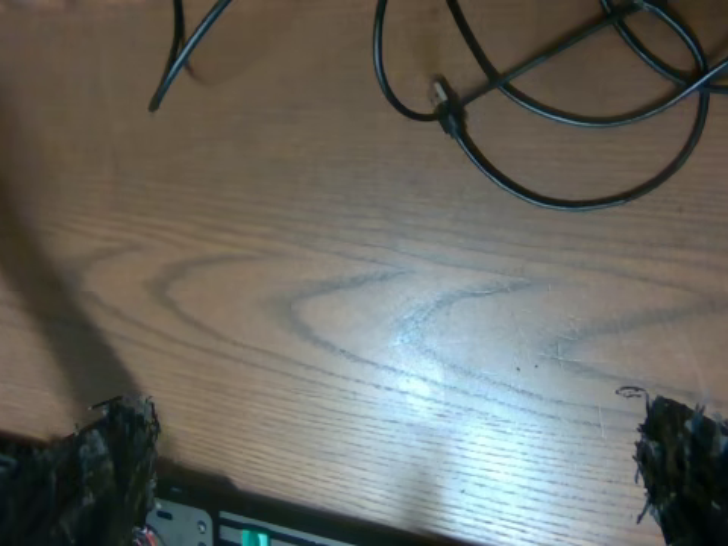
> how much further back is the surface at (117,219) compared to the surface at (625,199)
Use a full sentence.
The range offset of the surface at (117,219) beyond the surface at (625,199) is 12.0 cm.
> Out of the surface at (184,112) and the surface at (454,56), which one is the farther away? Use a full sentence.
As for the surface at (184,112) and the surface at (454,56), the farther away is the surface at (184,112).
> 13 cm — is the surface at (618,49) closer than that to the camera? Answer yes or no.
No
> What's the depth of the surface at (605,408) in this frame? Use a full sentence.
The camera sees the surface at (605,408) at a depth of 30.8 cm.
